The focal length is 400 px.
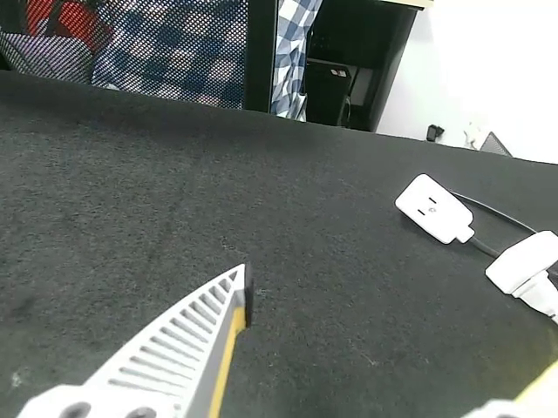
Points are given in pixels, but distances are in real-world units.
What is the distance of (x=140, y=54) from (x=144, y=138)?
20.6cm

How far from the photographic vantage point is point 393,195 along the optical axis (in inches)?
12.71

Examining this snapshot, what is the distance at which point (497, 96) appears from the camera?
117.0 centimetres

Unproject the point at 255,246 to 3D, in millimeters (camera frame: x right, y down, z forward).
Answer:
(-10, 27, 257)

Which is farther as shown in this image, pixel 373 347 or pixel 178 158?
pixel 178 158

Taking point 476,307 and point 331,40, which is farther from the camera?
point 331,40

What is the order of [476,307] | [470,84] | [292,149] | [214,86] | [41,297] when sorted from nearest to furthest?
[41,297] < [476,307] < [292,149] < [214,86] < [470,84]

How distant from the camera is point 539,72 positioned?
100.4 centimetres

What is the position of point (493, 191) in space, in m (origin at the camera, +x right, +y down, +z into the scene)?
(0.197, -0.013, 0.350)

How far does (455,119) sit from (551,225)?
115.5 centimetres

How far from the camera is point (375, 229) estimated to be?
28.8cm

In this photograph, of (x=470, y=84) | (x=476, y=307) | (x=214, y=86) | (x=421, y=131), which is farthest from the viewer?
(x=421, y=131)

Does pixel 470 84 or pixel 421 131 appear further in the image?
pixel 421 131

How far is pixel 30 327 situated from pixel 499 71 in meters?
1.348

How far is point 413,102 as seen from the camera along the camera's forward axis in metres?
1.456

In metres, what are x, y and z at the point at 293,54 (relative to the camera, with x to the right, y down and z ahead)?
(0.032, -0.202, 0.531)

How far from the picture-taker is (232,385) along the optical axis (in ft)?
0.616

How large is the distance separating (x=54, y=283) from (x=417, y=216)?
0.237 metres

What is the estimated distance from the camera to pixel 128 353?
8.9cm

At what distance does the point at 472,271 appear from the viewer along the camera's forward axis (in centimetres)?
27.0

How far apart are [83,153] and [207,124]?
11.1cm

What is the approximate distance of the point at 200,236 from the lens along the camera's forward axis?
258 millimetres

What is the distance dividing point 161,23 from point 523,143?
943 mm
